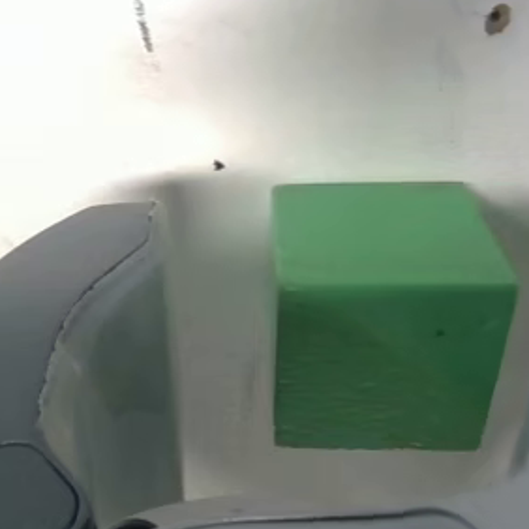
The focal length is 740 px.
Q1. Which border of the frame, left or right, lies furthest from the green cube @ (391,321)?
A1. left

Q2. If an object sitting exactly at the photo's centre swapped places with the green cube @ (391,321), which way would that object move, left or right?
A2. right

